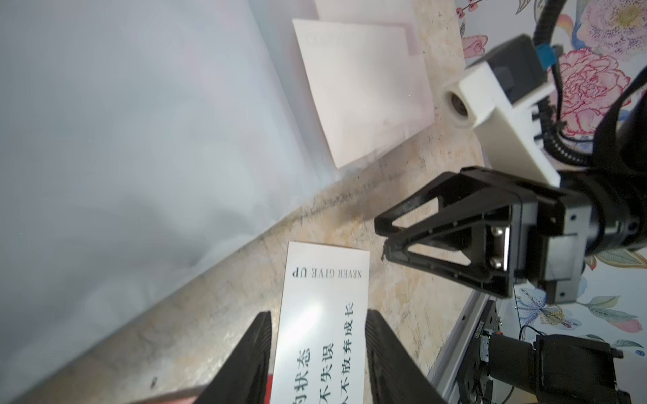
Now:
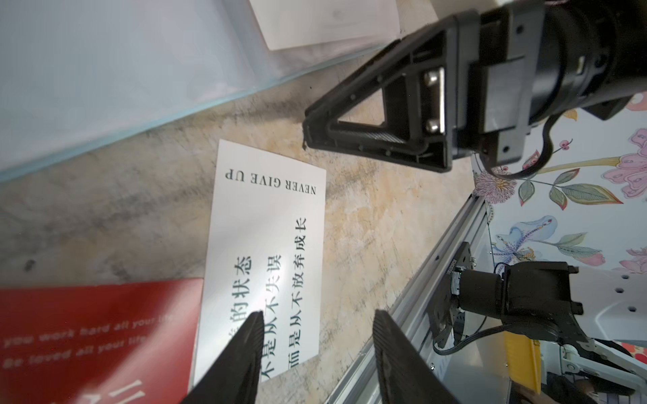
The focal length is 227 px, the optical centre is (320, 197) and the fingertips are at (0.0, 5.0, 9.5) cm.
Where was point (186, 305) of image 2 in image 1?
out of view
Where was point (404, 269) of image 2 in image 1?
[436, 338]
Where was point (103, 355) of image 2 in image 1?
out of view
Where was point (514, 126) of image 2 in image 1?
[569, 278]
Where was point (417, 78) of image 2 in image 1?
[484, 226]
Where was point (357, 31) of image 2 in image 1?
[402, 130]
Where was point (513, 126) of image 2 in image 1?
[568, 278]
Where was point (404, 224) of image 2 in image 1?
[435, 291]
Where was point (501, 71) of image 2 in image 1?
[559, 242]
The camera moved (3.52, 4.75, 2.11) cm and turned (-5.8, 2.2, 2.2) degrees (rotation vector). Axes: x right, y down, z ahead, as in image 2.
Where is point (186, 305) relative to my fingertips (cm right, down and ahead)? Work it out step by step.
Match in image 1: out of view, so can't triangulate
Estimated depth ≈ 12.3 cm
Right of the camera ≈ -7.3 cm
Down from the camera ≈ 5.5 cm
From the fingertips = (right, down, depth) − fingertips = (-7.3, 5.5, 12.3) − (0.0, 5.0, 9.5) = (-7.3, 0.5, 2.8) cm
Is that point where the fingertips would close? no
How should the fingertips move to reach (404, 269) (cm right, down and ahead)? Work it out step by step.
Match in image 1: (436, 338)
Lens distortion: small, but non-square pixels can throw off triangulation
Estimated depth ≈ 28.9 cm
Right of the camera ≈ 10.7 cm
Down from the camera ≈ 8.6 cm
From the fingertips = (right, down, depth) − fingertips = (10.7, 8.6, 28.9) − (0.0, 5.0, 9.5) = (10.7, 3.6, 19.4) cm
Is that point where the fingertips would close? no
